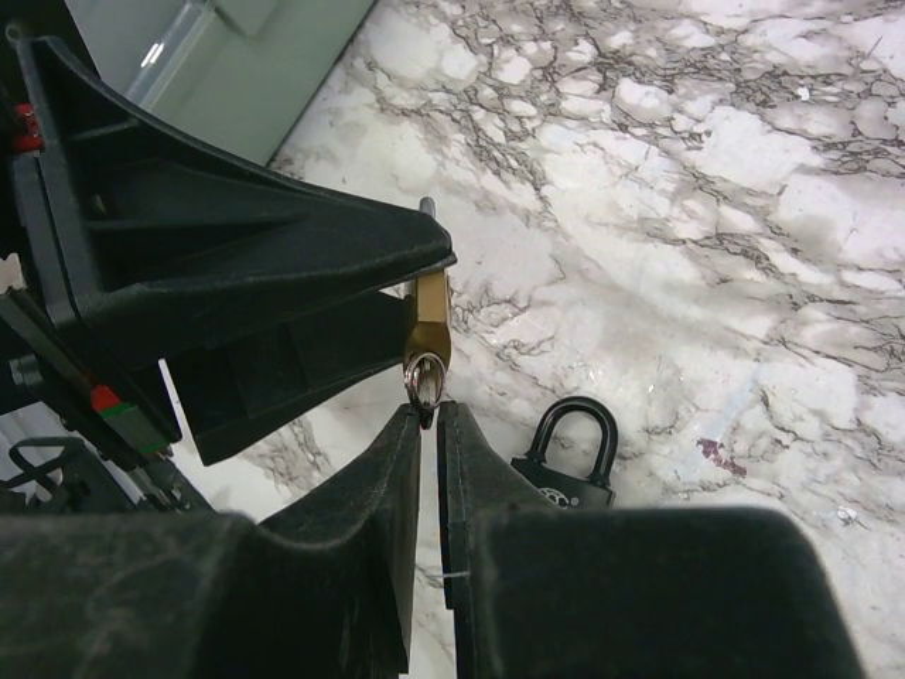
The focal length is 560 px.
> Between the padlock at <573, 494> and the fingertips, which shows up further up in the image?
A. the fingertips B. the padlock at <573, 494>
A
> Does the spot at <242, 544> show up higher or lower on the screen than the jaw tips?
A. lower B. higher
A
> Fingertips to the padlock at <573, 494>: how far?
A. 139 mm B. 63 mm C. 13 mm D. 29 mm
A
